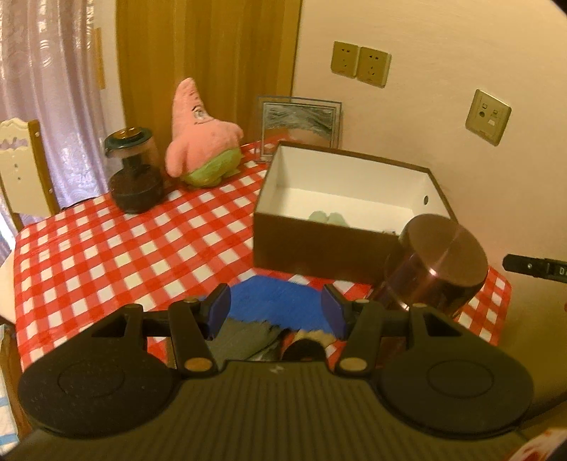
Can you see whether pixel (x=445, y=84) or pixel (x=150, y=305) is farther from the camera?
=> pixel (x=445, y=84)
Please give distance of pixel (x=327, y=212) from pixel (x=150, y=305). Measure in cm. Just the number.
=> 38.6
Estimate depth: pixel (x=327, y=212). Measure in cm. Just the number.
=> 55.4
Camera distance of pixel (x=416, y=159)? Measure in cm. Just the number.
=> 55.0
